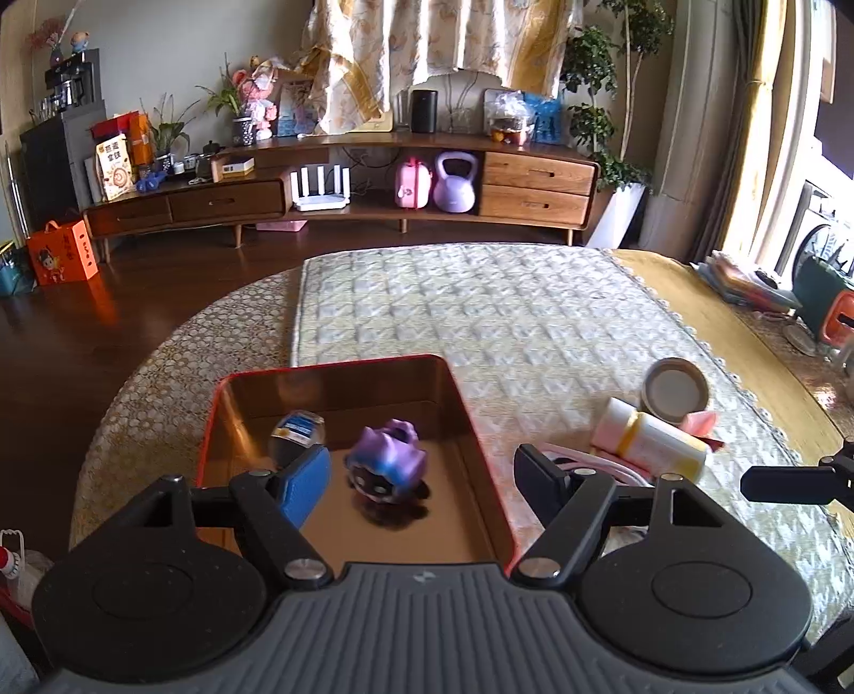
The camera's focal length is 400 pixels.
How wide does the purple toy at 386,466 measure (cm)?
roughly 5.5 cm
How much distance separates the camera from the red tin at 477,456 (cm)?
roughly 25.5 cm
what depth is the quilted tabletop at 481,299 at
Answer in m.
roughly 0.502 m
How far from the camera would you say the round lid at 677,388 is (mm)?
roughly 339 mm
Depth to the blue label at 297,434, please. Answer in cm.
roughly 29.1 cm
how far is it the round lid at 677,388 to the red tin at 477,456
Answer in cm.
roughly 23.4 cm
